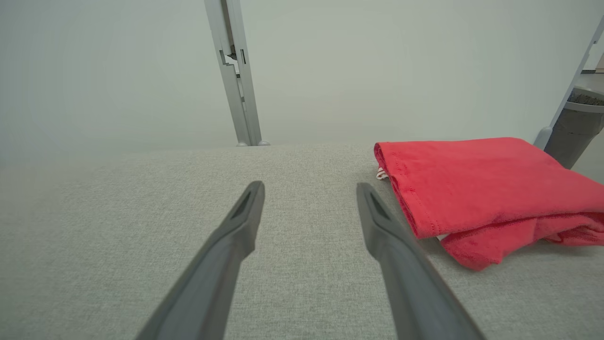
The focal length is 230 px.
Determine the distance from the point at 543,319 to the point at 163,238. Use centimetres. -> Just about 35 cm.
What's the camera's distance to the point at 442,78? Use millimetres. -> The depth is 650 mm.
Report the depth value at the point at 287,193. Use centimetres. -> 30 cm from the camera.
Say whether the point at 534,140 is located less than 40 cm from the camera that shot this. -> no
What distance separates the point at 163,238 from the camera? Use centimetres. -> About 25 cm from the camera.
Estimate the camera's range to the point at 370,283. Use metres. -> 0.20 m or so.
